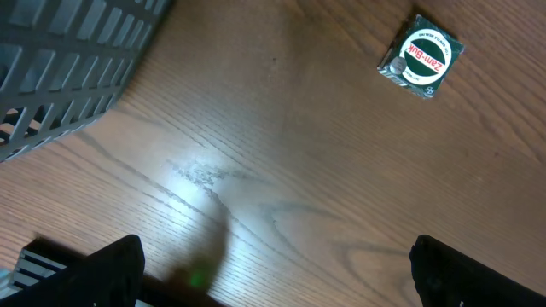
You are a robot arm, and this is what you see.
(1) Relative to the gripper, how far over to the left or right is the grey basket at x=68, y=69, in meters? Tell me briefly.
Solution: Looks like 0.126 m left.
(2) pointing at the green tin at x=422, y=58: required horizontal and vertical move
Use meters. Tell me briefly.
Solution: Go 0.155 m right and 0.035 m up.
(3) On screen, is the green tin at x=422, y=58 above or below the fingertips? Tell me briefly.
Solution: In the picture, the green tin at x=422, y=58 is above the fingertips.
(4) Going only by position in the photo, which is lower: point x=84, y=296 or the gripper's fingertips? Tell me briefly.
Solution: Point x=84, y=296 is lower in the photo.
